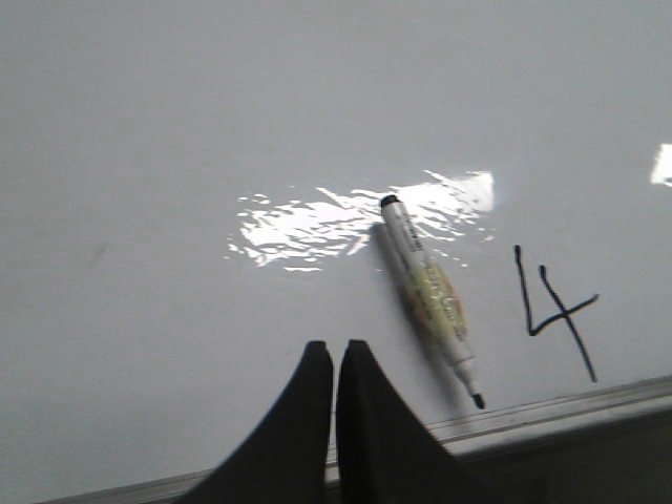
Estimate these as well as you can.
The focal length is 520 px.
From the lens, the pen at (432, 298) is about twenty-nine centimetres away.
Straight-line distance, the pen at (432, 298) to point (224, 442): fourteen centimetres.
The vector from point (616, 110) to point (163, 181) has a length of thirty-four centimetres.
